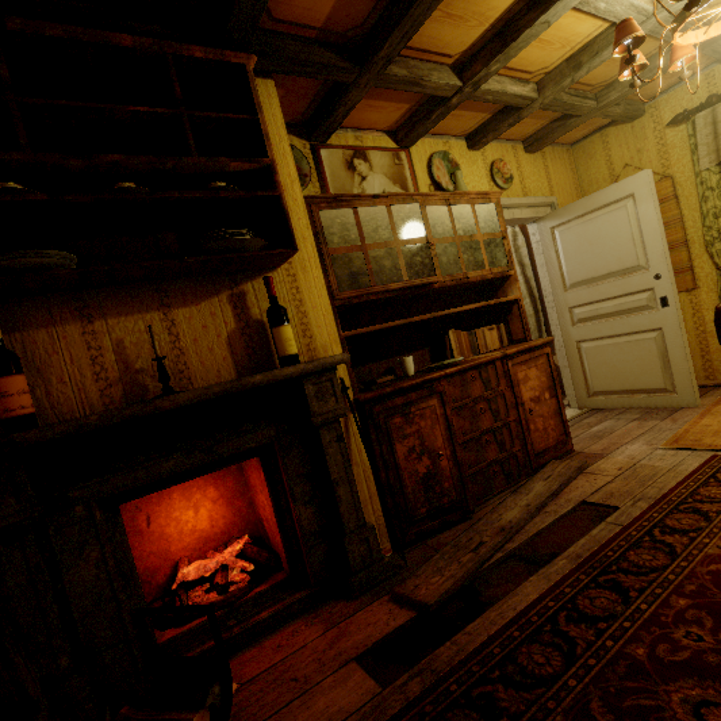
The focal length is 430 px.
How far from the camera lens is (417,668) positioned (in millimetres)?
1604

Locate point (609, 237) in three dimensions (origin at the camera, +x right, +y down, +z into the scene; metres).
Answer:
(2.32, -1.14, 4.04)

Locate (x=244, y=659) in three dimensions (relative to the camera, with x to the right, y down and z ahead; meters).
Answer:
(-0.52, 1.35, 1.92)

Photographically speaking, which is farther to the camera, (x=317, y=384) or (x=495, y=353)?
(x=495, y=353)

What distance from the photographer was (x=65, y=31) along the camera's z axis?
1.72 m

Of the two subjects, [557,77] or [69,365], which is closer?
[69,365]

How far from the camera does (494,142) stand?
432cm

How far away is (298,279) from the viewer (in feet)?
8.02

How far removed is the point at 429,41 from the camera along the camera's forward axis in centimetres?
266

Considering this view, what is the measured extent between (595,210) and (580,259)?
46cm

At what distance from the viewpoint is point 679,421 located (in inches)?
141

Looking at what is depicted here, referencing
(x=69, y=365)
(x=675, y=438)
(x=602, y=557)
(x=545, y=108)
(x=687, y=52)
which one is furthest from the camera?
(x=545, y=108)

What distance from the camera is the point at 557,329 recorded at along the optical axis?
471 centimetres

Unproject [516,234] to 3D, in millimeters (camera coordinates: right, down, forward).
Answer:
(2044, -1646, 5713)

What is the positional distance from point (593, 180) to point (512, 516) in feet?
13.5

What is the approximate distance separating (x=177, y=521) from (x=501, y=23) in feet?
11.5

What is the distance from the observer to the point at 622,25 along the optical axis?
2263 millimetres

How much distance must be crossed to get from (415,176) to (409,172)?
79mm

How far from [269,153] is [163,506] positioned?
1.96 meters

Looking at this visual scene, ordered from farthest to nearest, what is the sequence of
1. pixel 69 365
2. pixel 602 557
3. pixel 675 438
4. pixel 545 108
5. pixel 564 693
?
pixel 545 108 → pixel 675 438 → pixel 602 557 → pixel 69 365 → pixel 564 693

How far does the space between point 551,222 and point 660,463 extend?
8.74 ft

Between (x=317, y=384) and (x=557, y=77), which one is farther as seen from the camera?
(x=557, y=77)

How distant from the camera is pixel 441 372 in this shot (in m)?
2.83
